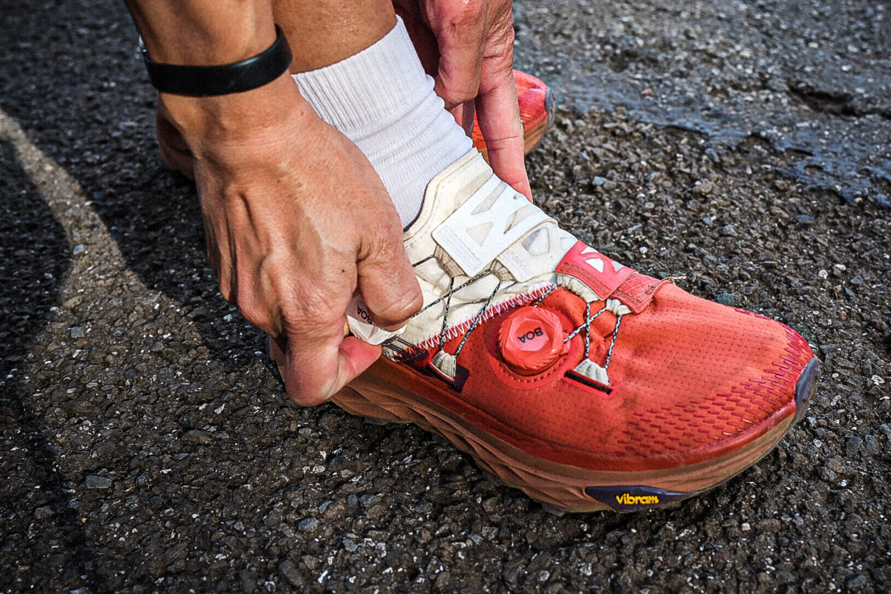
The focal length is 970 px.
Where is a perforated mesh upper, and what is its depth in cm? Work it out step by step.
Position in the image: (652, 382)
Opposite edges: (460, 394), (805, 365)
Span in pixels = sqrt((805 - 460)^2 + (394 - 365)^2) = 346 px
Actual span: about 14.7 cm
Distance = focal length * actual span / span in pixels = 970 * 14.7 / 346 = 41.2 cm
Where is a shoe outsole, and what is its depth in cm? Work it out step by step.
Position in the image: (565, 477)
Opposite edges: (333, 398), (762, 457)
Span in pixels = sqrt((762 - 333)^2 + (457 - 398)^2) = 433 px
Actual span: about 18.7 cm
Distance = focal length * actual span / span in pixels = 970 * 18.7 / 433 = 41.9 cm
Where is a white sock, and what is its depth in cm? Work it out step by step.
Position in the image: (390, 115)
Opposite edges: (349, 58), (431, 176)
Span in pixels = sqrt((431 - 349)^2 + (176 - 58)^2) = 144 px
Actual span: about 6.2 cm
Distance = focal length * actual span / span in pixels = 970 * 6.2 / 144 = 41.8 cm
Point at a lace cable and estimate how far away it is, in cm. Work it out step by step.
Position in the image: (477, 318)
Opposite edges: (455, 356), (501, 279)
Span in pixels = sqrt((501 - 455)^2 + (356 - 279)^2) = 90 px
Actual span: about 4.0 cm
Distance = focal length * actual span / span in pixels = 970 * 4.0 / 90 = 43.1 cm
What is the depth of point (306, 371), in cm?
38.9
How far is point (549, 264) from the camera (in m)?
0.432
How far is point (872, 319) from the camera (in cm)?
51.9
